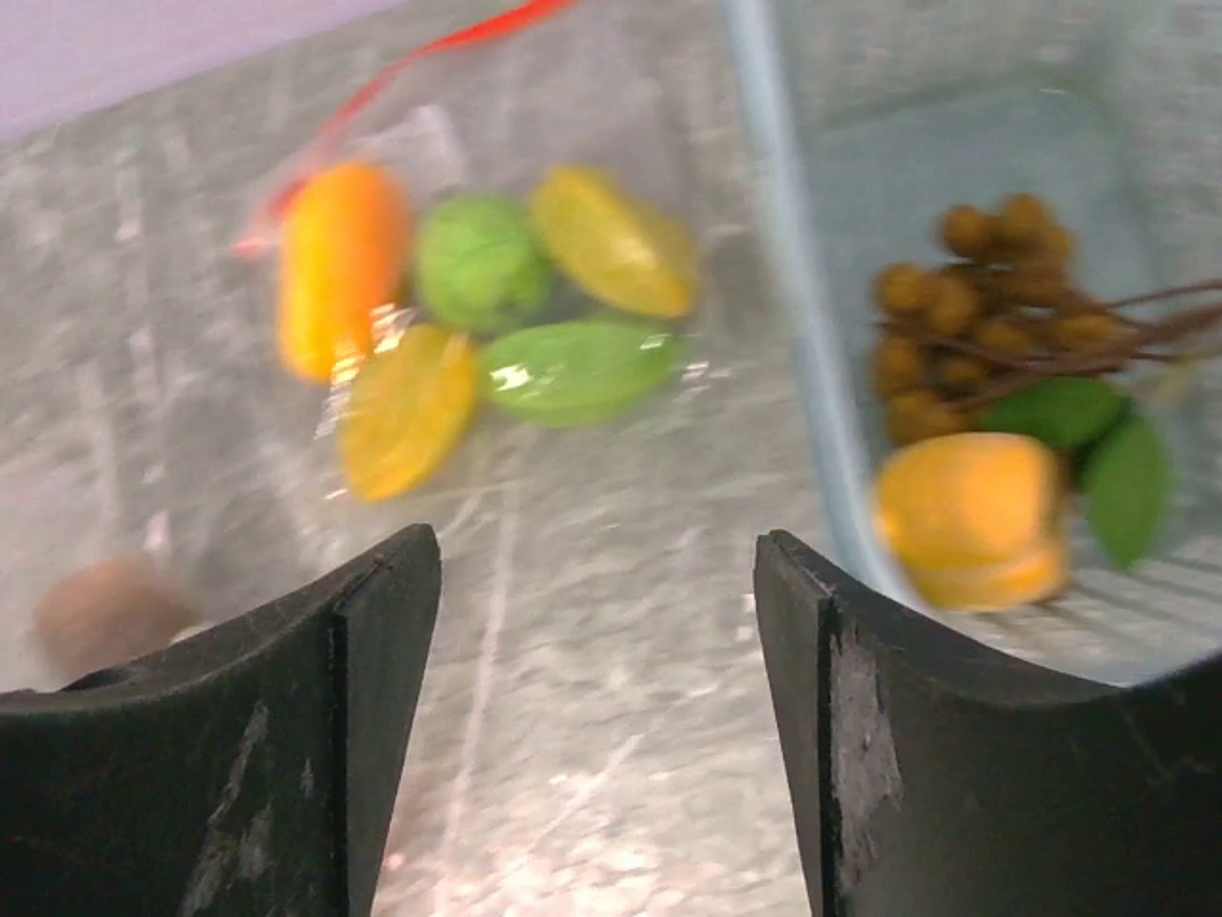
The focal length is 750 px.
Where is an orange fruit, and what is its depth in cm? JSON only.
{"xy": [965, 518], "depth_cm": 23.2}
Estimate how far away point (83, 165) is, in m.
0.479
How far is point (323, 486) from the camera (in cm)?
41.8
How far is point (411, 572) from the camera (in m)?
0.133
